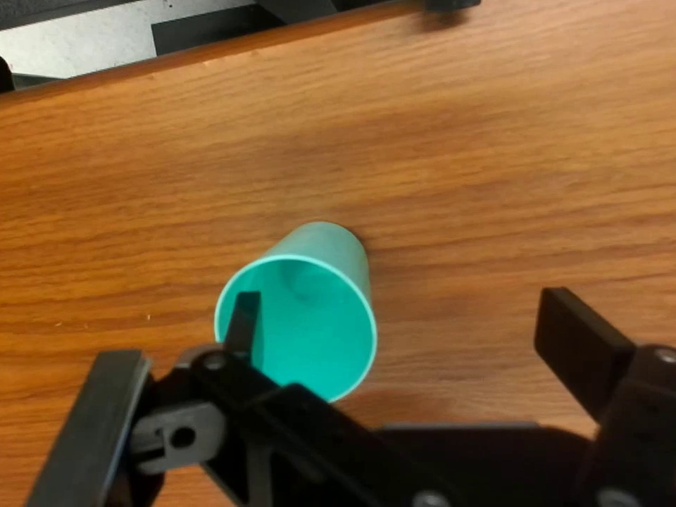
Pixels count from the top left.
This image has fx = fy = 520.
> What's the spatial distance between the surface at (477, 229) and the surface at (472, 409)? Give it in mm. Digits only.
78
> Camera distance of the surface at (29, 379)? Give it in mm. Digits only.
252
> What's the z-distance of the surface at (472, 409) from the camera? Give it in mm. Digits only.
223
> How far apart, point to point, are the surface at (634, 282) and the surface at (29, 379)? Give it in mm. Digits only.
275
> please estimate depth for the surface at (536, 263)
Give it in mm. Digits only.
202
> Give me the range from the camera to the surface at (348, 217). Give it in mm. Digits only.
209
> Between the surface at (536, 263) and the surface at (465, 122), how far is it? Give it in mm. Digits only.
60
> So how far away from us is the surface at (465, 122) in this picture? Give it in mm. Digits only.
193
